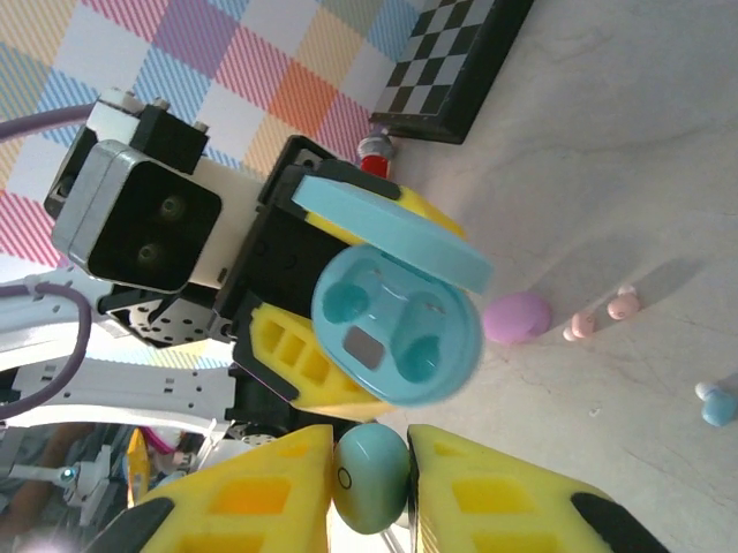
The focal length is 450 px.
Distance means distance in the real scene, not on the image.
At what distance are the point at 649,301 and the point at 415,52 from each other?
0.477 meters

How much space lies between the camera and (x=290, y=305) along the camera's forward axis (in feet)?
0.644

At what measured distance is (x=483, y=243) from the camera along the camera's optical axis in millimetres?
479

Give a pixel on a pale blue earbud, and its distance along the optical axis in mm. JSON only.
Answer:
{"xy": [371, 478], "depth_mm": 80}

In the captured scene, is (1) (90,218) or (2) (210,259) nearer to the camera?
(1) (90,218)

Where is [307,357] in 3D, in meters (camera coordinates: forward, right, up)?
(0.156, -0.019, -0.027)

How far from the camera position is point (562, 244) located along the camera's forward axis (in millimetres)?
406

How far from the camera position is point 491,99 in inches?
21.42

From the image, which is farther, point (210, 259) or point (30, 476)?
point (30, 476)

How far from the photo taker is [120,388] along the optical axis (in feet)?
1.402

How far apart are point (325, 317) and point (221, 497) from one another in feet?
0.273

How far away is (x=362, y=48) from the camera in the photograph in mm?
719

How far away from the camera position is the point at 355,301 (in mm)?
147

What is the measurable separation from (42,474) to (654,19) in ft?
5.672

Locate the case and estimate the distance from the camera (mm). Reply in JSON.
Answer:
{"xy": [398, 328], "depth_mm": 131}

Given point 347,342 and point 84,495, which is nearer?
point 347,342

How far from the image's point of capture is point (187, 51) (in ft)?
2.035

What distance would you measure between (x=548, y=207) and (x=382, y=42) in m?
0.455

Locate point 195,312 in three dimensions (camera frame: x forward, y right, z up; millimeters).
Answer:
(287, -107, -22)
